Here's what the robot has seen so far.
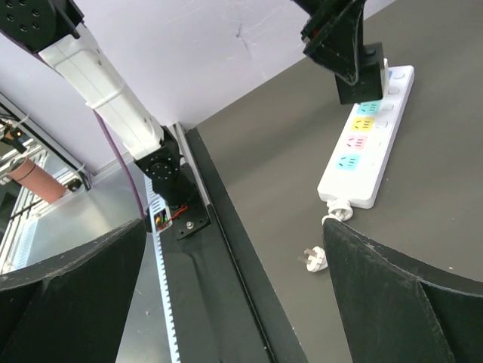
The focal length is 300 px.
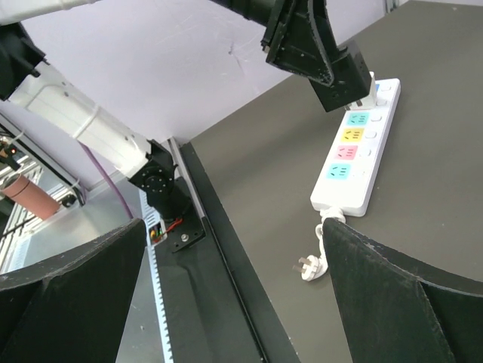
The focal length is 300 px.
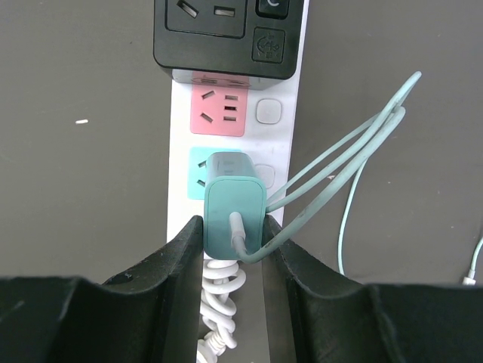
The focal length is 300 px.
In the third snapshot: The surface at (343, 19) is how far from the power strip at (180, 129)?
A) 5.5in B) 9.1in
A)
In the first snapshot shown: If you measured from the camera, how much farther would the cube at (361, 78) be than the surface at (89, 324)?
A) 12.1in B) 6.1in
A)
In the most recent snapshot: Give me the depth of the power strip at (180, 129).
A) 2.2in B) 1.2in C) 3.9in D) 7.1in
D)
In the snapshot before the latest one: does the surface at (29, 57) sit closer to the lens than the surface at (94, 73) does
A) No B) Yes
B)
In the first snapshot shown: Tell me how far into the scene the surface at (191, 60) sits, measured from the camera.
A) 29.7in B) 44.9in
A)
